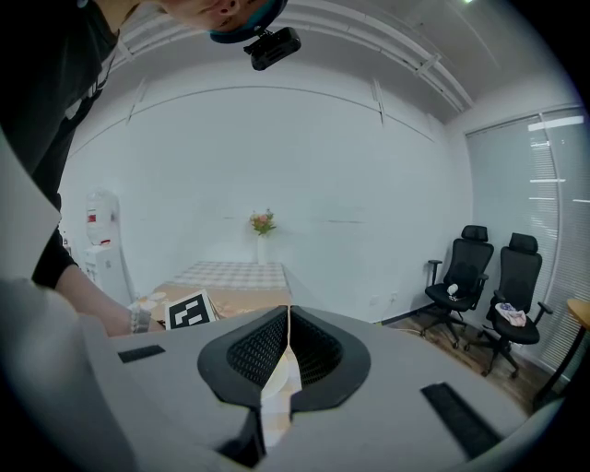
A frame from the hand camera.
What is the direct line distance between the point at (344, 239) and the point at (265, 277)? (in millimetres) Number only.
606

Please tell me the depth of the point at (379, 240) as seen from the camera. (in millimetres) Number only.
998

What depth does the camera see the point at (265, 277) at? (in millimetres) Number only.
698

